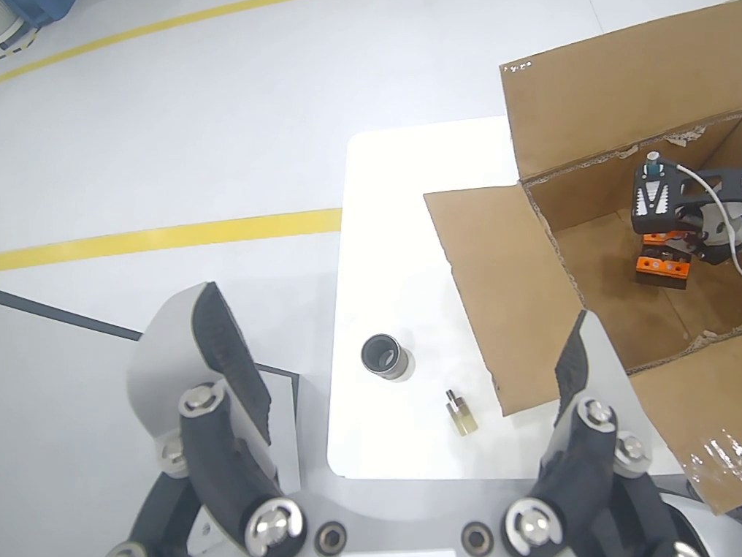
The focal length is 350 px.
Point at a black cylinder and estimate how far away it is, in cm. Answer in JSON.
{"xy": [384, 356], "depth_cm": 44.5}
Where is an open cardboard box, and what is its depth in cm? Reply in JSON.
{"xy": [721, 68], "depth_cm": 32.9}
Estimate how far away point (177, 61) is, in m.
1.77
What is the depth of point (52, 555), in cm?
34.3
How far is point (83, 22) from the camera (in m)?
2.10
